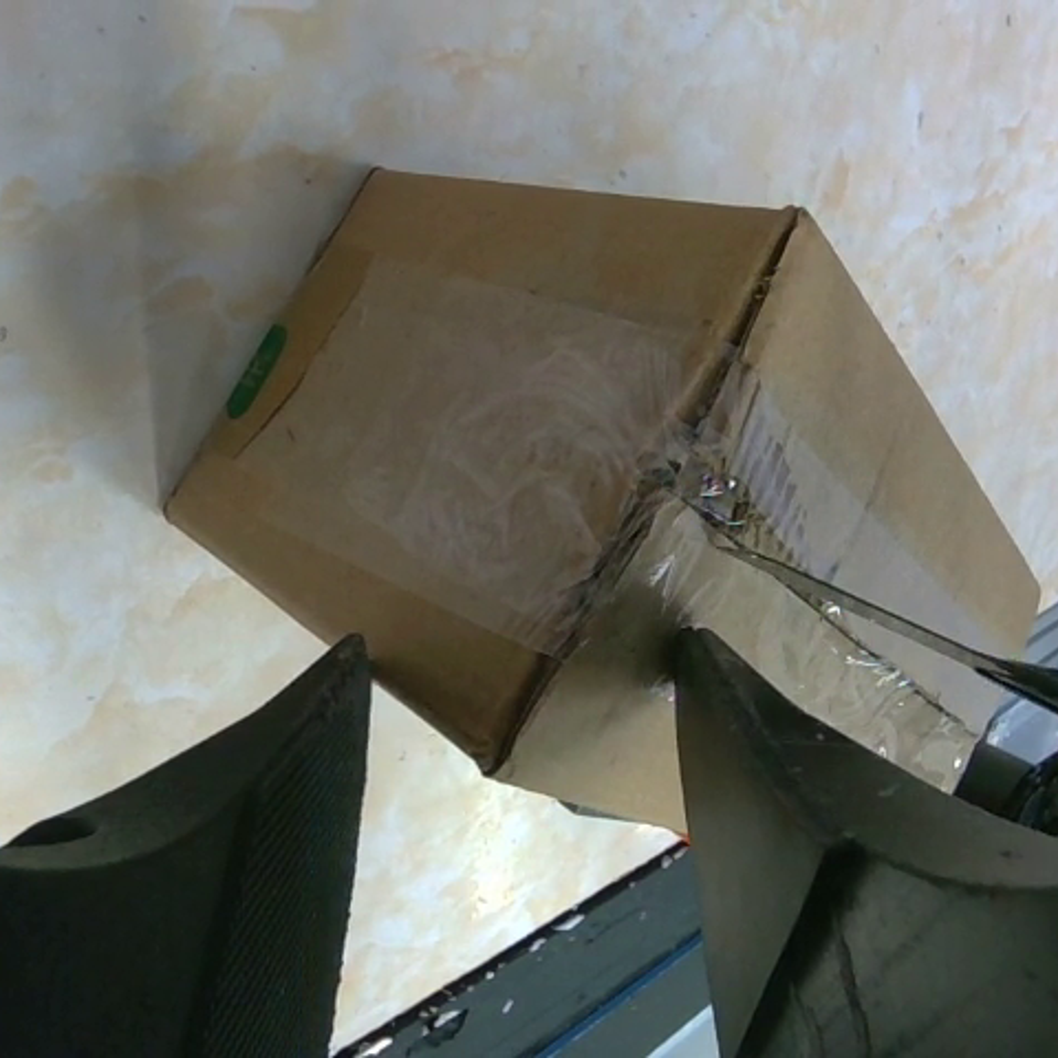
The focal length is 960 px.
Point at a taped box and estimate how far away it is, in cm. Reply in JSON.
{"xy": [574, 380], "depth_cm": 14.7}
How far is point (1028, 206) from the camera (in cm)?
45.1
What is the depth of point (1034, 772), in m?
0.52
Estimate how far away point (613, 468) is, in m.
0.14
